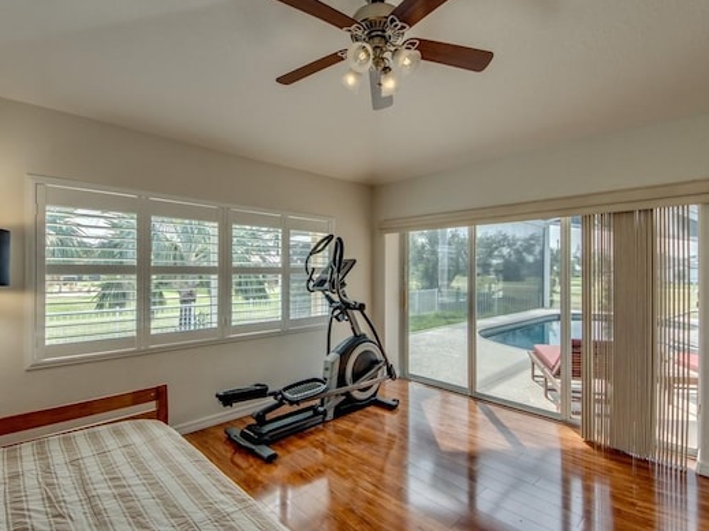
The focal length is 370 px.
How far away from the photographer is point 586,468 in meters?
2.68

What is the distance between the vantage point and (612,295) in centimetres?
303

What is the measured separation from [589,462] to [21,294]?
4.14 meters

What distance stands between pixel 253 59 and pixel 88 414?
208 centimetres

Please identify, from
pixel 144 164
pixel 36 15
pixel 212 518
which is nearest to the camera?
pixel 212 518

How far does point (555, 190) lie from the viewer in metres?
3.36

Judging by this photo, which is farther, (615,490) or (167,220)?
(167,220)

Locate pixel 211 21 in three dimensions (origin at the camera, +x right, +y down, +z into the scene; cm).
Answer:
(-66, -112, 168)

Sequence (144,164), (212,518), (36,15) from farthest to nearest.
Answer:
1. (144,164)
2. (36,15)
3. (212,518)

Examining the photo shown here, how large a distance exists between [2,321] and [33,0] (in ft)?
6.37

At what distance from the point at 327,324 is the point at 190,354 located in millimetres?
1559

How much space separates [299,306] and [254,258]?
758 mm

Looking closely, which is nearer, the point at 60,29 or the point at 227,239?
the point at 60,29

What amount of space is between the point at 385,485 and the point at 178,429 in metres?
1.82

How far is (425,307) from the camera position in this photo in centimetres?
467

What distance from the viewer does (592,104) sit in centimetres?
257

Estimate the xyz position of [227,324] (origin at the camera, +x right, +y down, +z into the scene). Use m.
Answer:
(-1.19, 0.55, 3.43)

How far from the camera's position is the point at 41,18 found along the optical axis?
5.33 feet

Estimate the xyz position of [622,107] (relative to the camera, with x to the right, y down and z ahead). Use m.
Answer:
(1.82, -1.08, 2.61)

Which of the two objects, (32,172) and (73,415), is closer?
(73,415)

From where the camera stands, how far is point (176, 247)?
313 centimetres

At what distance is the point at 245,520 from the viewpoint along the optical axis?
4.08 ft

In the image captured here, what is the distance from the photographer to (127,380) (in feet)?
9.34
